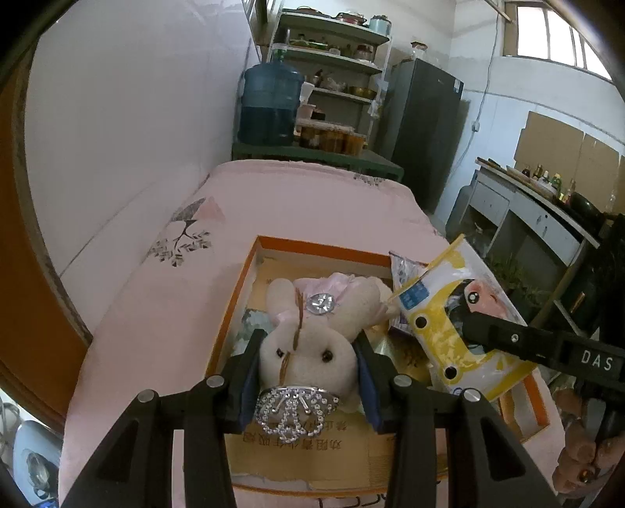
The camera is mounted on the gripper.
**Question:** Looking at this photo, what's the depth of the dark fridge? Write 'absent' for anything that's not in the picture.
**Answer:** Around 166.1 centimeters.

**Question:** From the camera, how far is the pink cover located at x=293, y=203? Write 'absent' for anything that's not in the picture.
**Answer:** Depth: 41.7 centimeters.

**Question:** Does the point at x=460, y=201 appear deeper in the image than the point at x=244, y=189? Reply YES or NO.
**Answer:** YES.

**Question:** For this image, determine the depth of the point at x=247, y=222.
**Answer:** I'd say 34.1 centimeters.

**Question:** Where in the image do you see an orange-rimmed box, and how far from the camera (in centimetres)? Write 'absent' for anything that's not in the picture.
**Answer:** x=311, y=248, 25.8 centimeters

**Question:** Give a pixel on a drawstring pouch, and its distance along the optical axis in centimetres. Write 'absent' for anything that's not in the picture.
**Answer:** absent

